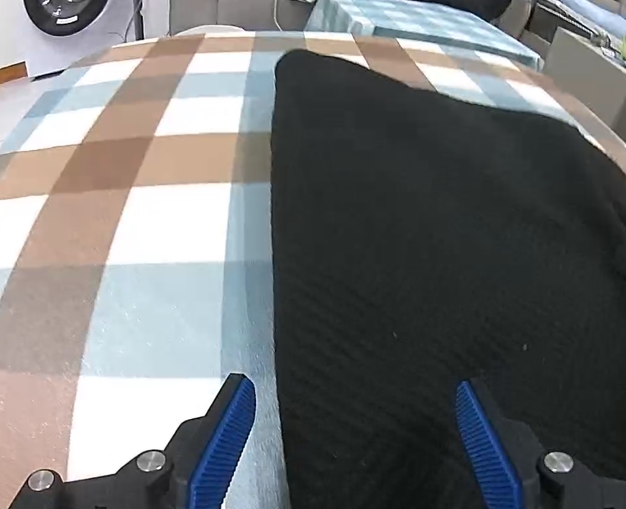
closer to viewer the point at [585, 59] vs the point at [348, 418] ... point at [348, 418]
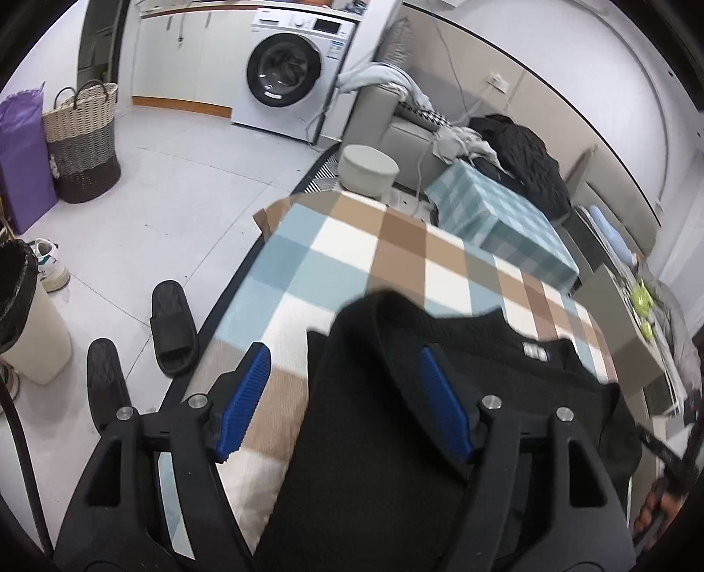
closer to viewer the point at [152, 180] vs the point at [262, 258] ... point at [262, 258]
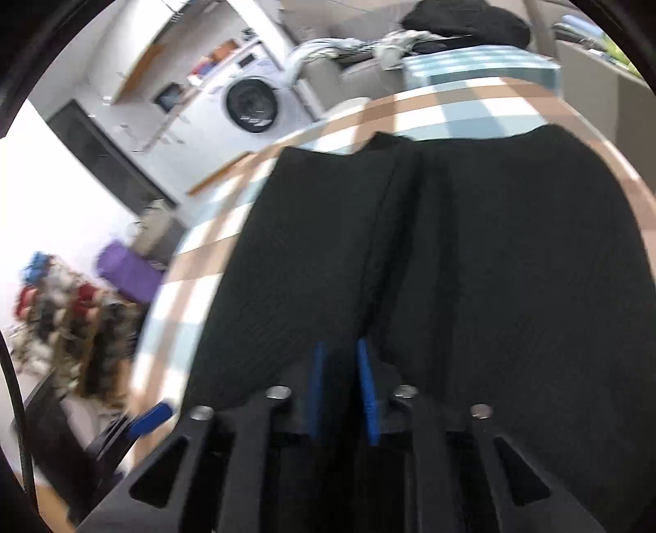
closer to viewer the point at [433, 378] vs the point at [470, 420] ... point at [470, 420]
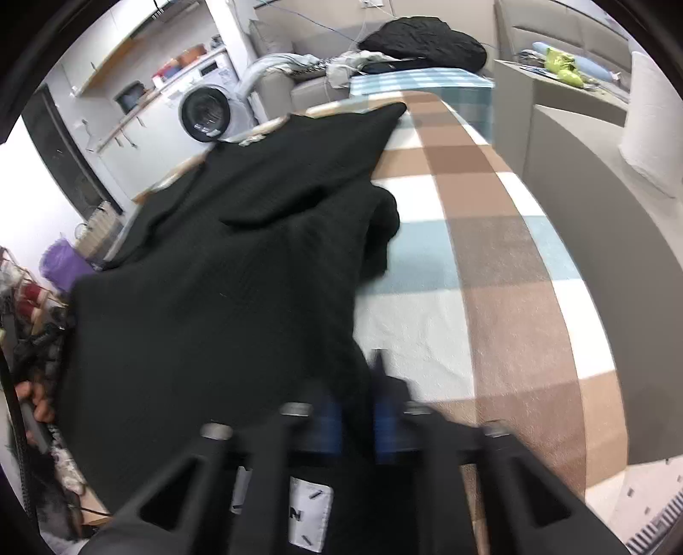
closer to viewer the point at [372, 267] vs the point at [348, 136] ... point at [372, 267]
